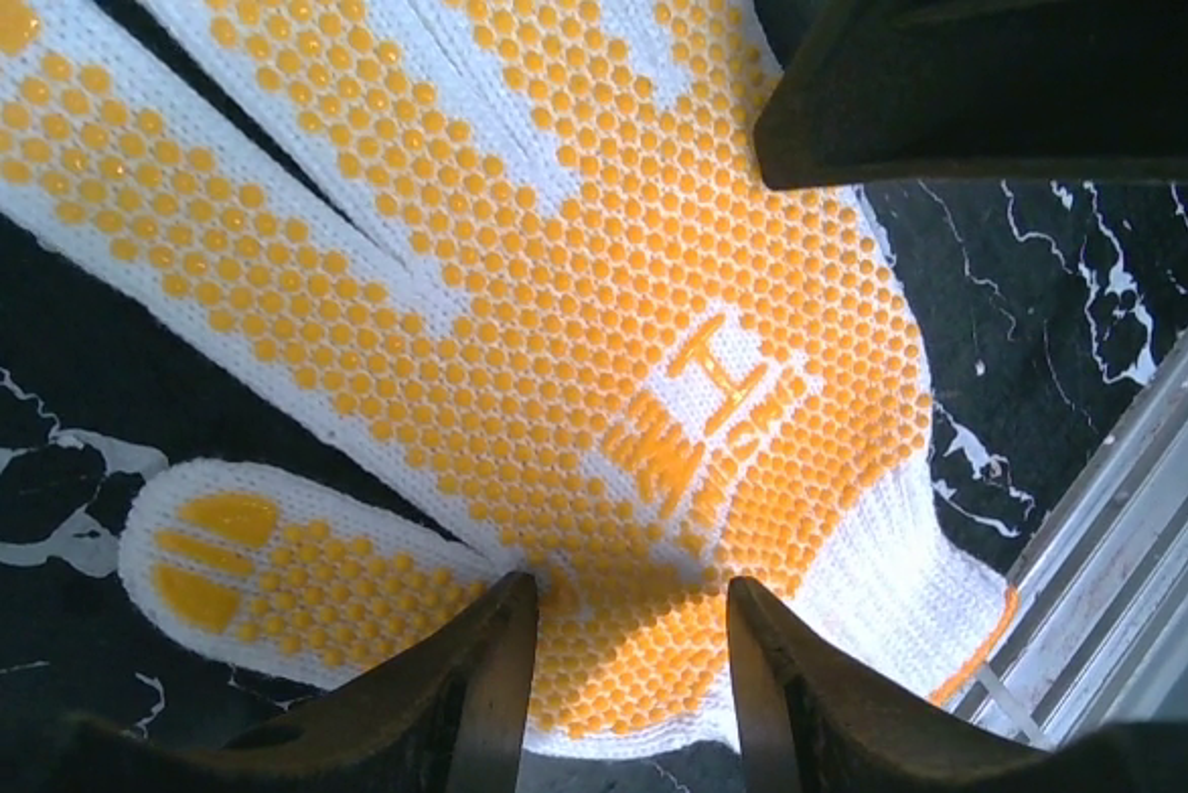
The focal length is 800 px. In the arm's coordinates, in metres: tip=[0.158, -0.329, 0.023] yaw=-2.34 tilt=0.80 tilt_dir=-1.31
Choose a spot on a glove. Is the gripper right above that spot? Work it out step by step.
Glove: pixel (633, 366)
Going straight down, the gripper lands at: (617, 585)
Error right in the image ≈ 0.004 m
Error up in the image ≈ 0.042 m
Image right, in the arm's axes = (cos(yaw), sin(yaw)) = (cos(-2.34), sin(-2.34)) = (-0.696, -0.718)
Image up, in the arm's axes = (-sin(yaw), cos(yaw)) = (0.718, -0.696)
Move = error right * image right + error up * image up = 0.004 * (-0.696, -0.718) + 0.042 * (0.718, -0.696) = (0.027, -0.032) m
Goal = tip + move = (0.158, -0.329) + (0.027, -0.032) = (0.185, -0.361) m
Length of the move = sqrt(0.027^2 + (-0.032)^2) = 0.042 m
Lined up (within 0.02 m)? 0.042 >= 0.02, so no
